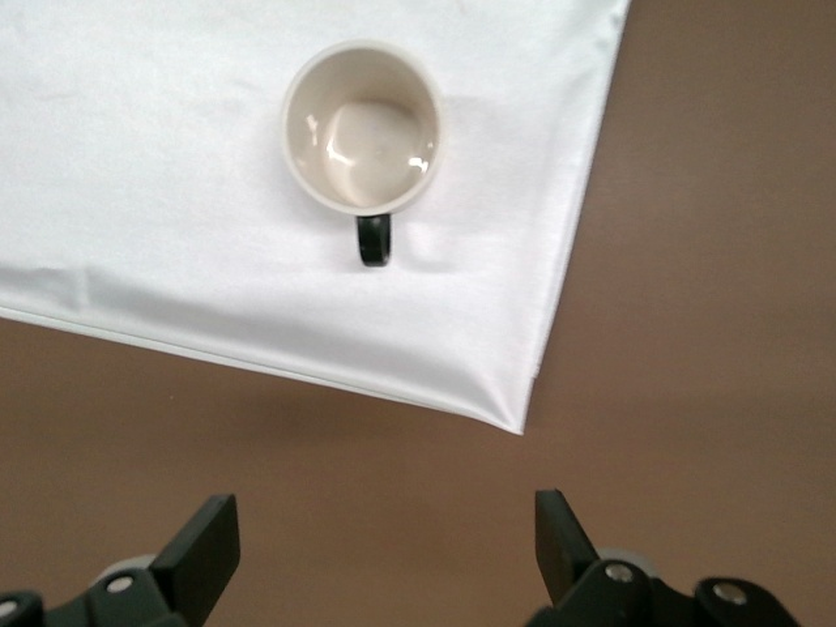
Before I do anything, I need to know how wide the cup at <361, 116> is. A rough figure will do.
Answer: 11 centimeters.
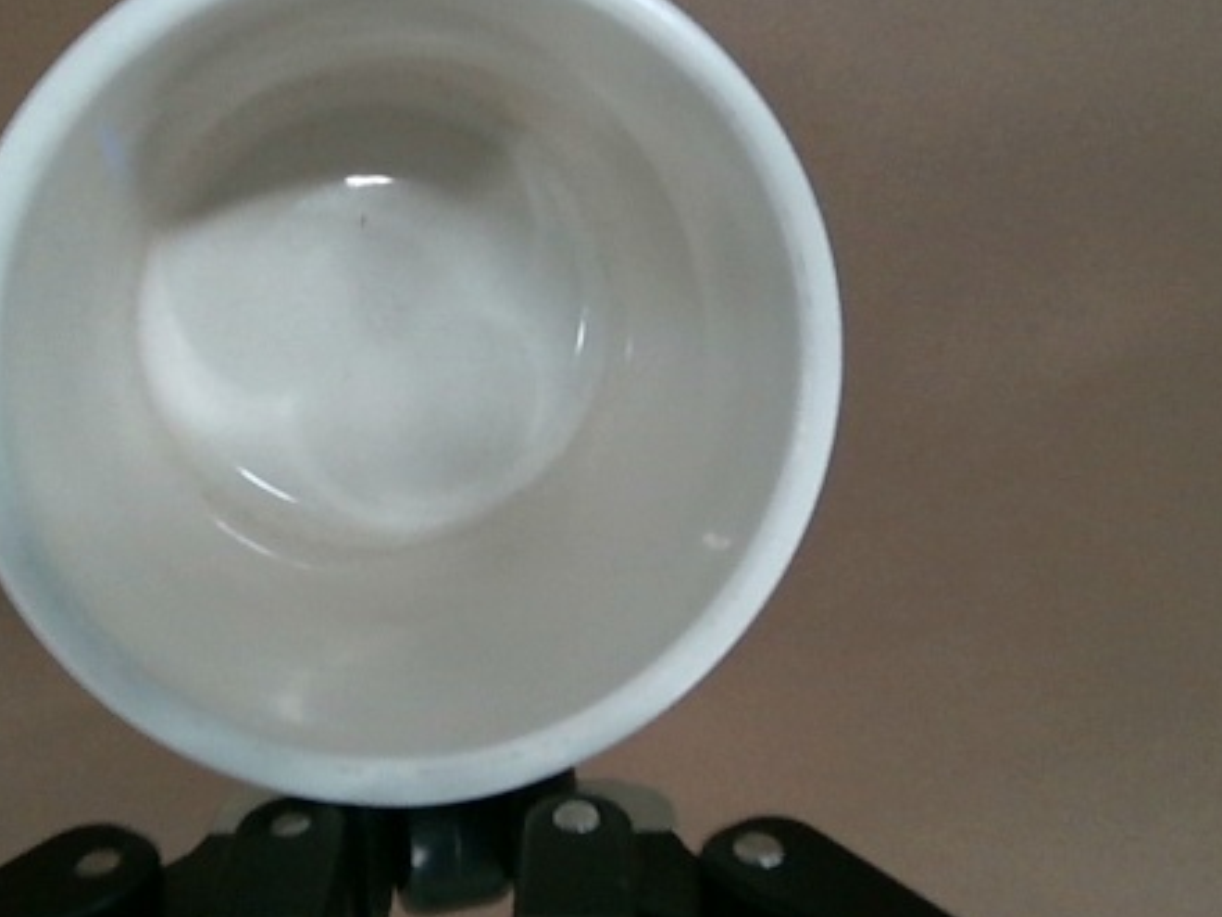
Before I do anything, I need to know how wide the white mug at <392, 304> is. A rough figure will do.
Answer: 10 centimeters.
